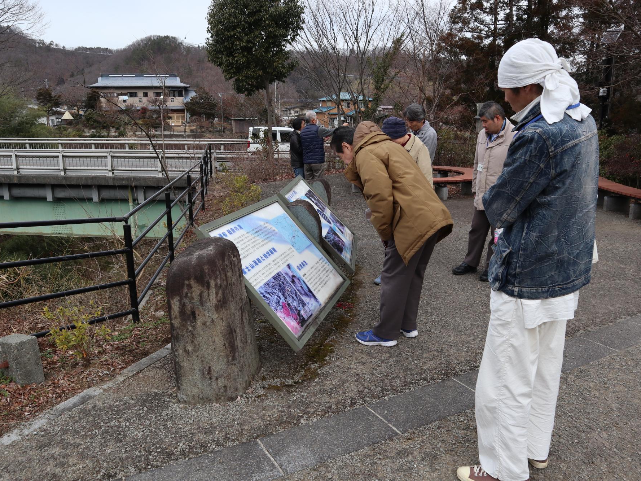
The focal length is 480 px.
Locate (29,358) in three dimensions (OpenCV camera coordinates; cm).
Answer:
(-192, 78, 309)

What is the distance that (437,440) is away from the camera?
2.59 m

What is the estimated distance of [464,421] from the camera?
9.06ft

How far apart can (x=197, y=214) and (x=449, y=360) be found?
6.83 m

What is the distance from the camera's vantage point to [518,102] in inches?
83.6

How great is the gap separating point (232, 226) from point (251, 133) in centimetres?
1800

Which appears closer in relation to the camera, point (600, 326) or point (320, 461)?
point (320, 461)

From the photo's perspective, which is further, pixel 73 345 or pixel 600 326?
pixel 600 326

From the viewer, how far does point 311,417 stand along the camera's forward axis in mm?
2769

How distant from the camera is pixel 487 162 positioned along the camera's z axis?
488cm

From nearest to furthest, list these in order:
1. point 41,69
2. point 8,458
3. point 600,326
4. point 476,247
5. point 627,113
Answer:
point 8,458 < point 600,326 < point 476,247 < point 627,113 < point 41,69

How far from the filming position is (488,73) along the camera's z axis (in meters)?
18.4

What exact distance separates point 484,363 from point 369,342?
1.52m

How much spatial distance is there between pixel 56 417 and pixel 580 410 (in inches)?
121

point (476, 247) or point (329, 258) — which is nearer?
point (329, 258)

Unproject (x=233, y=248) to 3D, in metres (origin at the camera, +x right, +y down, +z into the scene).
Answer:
(-0.51, 0.04, 2.80)

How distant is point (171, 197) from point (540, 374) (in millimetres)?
16628

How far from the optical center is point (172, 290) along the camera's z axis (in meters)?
2.62

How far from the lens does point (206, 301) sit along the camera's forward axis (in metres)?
2.65

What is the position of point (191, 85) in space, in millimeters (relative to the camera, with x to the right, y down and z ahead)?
(-10878, -13010, 39831)

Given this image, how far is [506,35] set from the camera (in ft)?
61.2

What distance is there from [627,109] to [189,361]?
12.6m

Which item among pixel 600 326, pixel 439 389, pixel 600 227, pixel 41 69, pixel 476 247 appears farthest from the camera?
pixel 41 69
